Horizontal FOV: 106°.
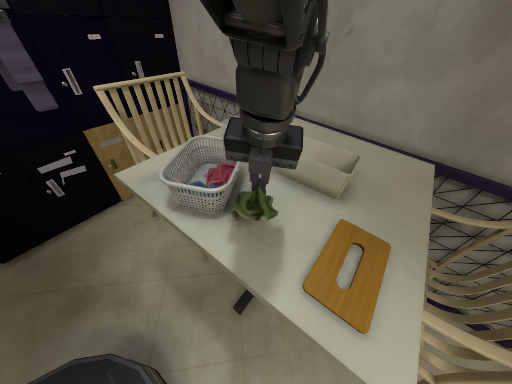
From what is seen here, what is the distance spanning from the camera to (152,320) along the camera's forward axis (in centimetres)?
94.6

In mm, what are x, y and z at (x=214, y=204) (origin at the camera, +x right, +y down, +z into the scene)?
(-99, 30, 462)

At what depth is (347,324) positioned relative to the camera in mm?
338

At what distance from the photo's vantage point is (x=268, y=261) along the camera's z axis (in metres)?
0.41

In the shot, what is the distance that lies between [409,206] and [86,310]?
1448 millimetres

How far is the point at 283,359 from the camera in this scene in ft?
2.87

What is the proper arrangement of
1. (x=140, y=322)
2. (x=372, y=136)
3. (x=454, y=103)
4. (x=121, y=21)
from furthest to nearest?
(x=121, y=21)
(x=140, y=322)
(x=372, y=136)
(x=454, y=103)

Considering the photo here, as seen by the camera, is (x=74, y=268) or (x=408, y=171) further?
(x=74, y=268)

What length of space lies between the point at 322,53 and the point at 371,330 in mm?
420

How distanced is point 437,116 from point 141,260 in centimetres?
157.2

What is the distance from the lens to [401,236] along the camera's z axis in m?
0.49

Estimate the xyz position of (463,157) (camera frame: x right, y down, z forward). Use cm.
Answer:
(76.6, -12.7, 71.6)

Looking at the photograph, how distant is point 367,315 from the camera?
34.1 cm

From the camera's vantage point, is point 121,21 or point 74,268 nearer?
point 121,21

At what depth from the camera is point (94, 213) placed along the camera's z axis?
4.420ft

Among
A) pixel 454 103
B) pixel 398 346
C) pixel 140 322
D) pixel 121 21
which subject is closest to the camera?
pixel 398 346

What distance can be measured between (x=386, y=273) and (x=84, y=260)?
1.49 meters

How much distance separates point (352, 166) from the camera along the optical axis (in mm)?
593

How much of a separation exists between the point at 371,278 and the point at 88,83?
1.48 m

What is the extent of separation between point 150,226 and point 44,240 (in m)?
0.58

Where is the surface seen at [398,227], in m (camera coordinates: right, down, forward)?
(0.372, 0.093, 0.507)

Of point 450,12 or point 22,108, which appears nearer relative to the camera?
point 450,12

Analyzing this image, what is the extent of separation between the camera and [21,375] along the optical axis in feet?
2.56
